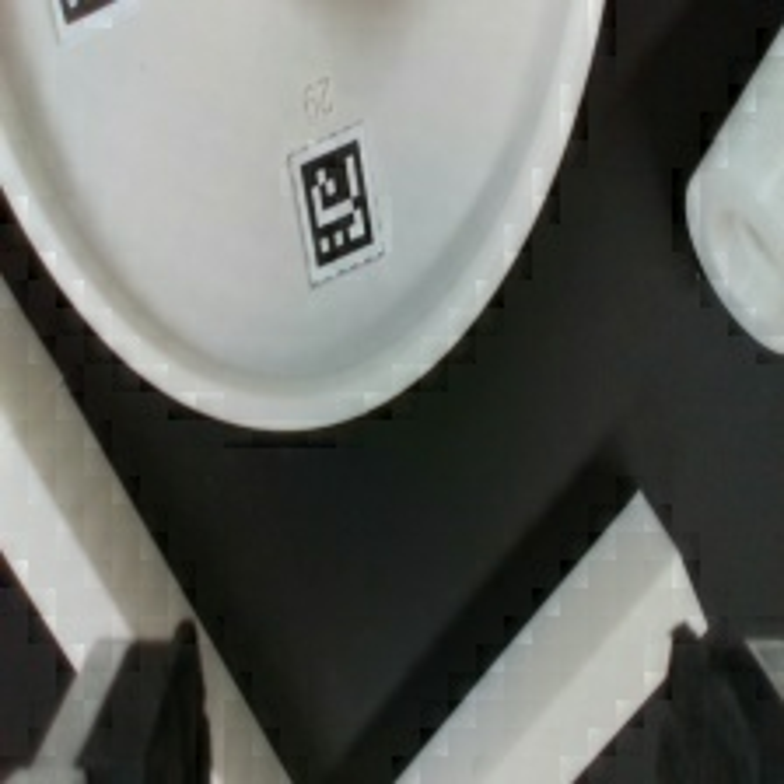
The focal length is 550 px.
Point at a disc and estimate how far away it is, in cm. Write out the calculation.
Location: (278, 215)
Edges: (19, 215), (533, 215)
Apparent size = 533 - 19 = 514 px
Physical size ≈ 16.3 cm
Distance from the camera = focal length × physical size / apparent size = 550 × 16.3 / 514 = 17.4 cm
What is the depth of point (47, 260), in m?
0.17
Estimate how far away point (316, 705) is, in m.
0.22
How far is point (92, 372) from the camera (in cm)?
19.6
